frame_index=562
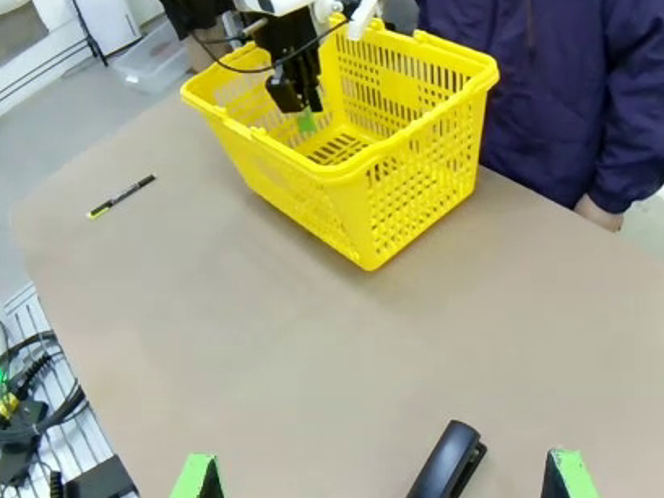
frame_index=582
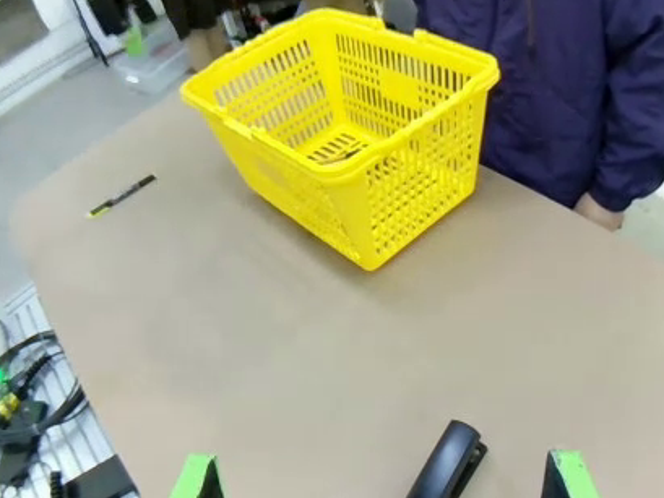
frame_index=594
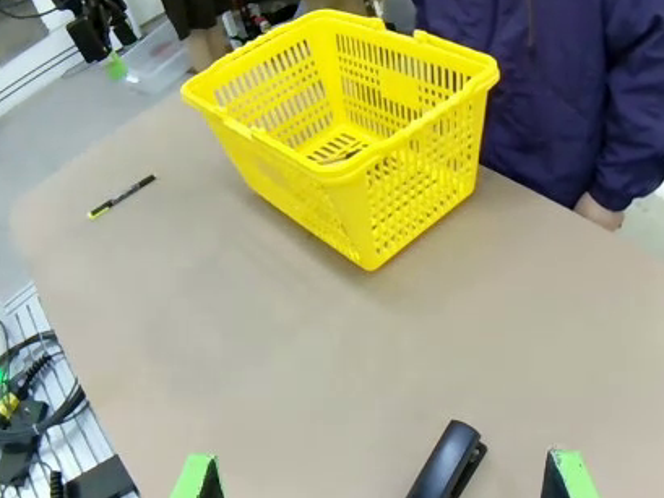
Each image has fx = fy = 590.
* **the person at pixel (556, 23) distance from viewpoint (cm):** 61.6
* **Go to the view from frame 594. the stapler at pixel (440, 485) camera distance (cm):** 45.4
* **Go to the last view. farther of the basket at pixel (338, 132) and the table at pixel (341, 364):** basket
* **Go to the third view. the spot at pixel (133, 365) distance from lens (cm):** 69.2
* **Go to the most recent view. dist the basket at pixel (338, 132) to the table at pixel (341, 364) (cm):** 42.4
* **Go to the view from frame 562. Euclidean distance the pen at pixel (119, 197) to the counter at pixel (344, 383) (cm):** 57.3
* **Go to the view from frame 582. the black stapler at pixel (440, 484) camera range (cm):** 45.5
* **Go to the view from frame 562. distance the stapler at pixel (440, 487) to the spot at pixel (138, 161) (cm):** 81.1
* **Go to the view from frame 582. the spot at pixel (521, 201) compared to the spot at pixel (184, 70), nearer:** spot at pixel (521, 201)
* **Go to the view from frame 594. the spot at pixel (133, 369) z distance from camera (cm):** 69.0
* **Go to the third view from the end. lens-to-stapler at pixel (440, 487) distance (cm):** 45.4
